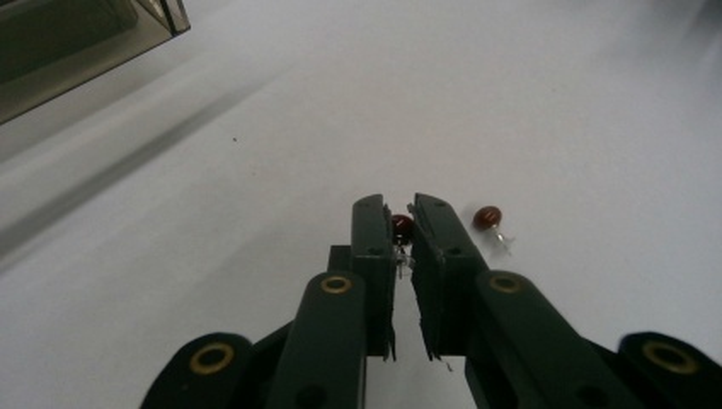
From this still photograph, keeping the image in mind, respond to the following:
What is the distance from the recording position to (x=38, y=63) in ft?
0.536

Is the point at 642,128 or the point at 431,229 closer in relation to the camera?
the point at 431,229

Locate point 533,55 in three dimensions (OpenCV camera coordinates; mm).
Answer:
(96, -83, 204)

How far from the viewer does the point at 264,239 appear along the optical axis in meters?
0.140

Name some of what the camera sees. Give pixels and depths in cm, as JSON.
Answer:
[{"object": "small red-brown bead-like component", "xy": [402, 225], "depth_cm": 10.0}]

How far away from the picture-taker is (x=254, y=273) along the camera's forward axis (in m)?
0.134

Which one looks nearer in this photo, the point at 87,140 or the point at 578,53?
the point at 87,140

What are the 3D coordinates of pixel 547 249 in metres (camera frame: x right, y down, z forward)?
(0.076, 0.018, 0.150)

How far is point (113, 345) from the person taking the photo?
119 millimetres

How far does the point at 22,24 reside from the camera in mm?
151

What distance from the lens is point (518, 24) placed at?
0.214 meters

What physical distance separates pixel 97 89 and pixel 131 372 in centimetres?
12.3

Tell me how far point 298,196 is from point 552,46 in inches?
6.68

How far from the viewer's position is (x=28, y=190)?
14.0 centimetres

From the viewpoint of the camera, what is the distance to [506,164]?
168 mm

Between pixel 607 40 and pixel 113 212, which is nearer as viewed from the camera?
pixel 113 212

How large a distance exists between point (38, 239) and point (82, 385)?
0.184 ft

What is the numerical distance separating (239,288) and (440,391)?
0.253ft
